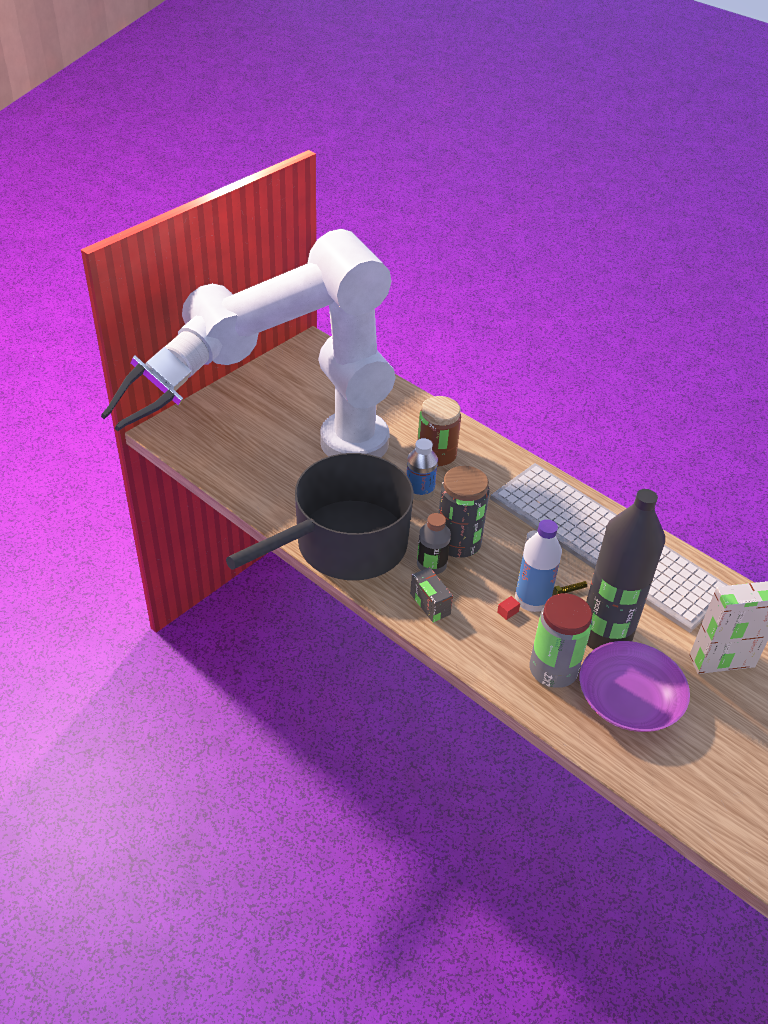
If you measured from the camera, would pixel x=346, y=71 or the jar seen at x=464, y=508 be closer?
[1] pixel x=346, y=71
[2] the jar seen at x=464, y=508
Answer: 2
Is it the bottle seen at x=625, y=571 or pixel x=473, y=456 that's closer to the camera?
[1] pixel x=473, y=456
[2] the bottle seen at x=625, y=571
Answer: 2
State how much farther from the camera pixel x=327, y=119 is than the block seen at x=508, y=608.
[1] 5.1 m
[2] 2.7 m
[3] 1.4 m
Answer: 2
Estimate depth: pixel x=189, y=728.
[1] 7.3 m
[2] 4.1 m
[3] 1.2 m
[4] 2.2 m
Answer: 4
What's the range from the camera to pixel x=592, y=549?
[1] 1.8 m
[2] 3.9 m
[3] 8.4 m
[4] 18.2 m
Answer: 1
distance from camera to pixel x=455, y=948?
[1] 4.1 m
[2] 0.9 m
[3] 1.9 m
[4] 0.4 m
Answer: 3
Tell me the distance from the camera to pixel x=431, y=1000.
[1] 1.9 m
[2] 0.9 m
Answer: 1
Not the pixel distance, the real one: how far is the bottle seen at x=625, y=571 from pixel x=189, y=728?
[1] 2.4 m
[2] 5.0 m
[3] 0.5 m
[4] 1.1 m
Answer: 4
